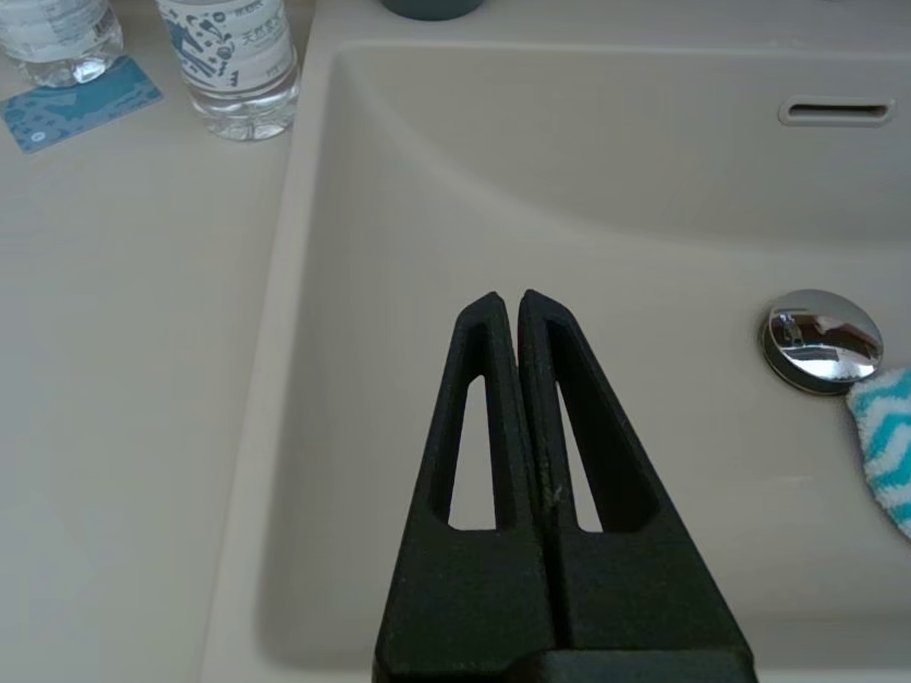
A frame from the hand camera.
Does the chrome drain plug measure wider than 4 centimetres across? Yes.
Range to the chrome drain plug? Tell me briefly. The depth of the chrome drain plug is 42.0 centimetres.
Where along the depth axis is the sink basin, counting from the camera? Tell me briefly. From where the picture was taken, the sink basin is about 43.8 centimetres away.
